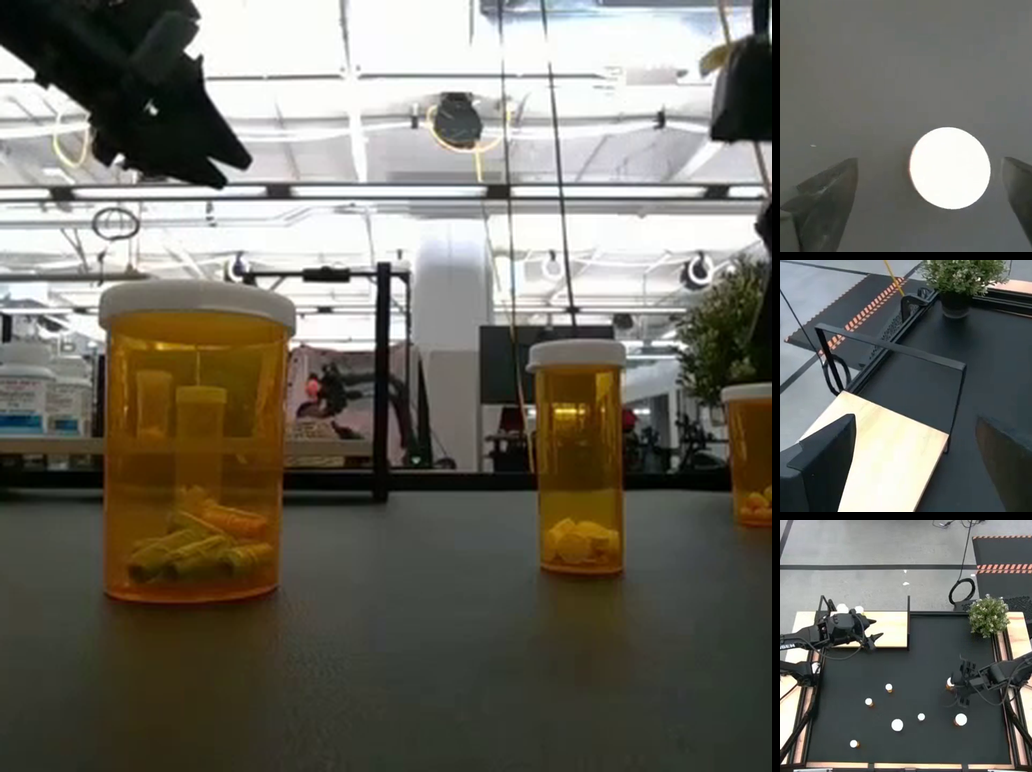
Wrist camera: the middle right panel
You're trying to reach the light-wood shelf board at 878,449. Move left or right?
Left.

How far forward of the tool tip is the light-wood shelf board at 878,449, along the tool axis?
It's 173 mm.

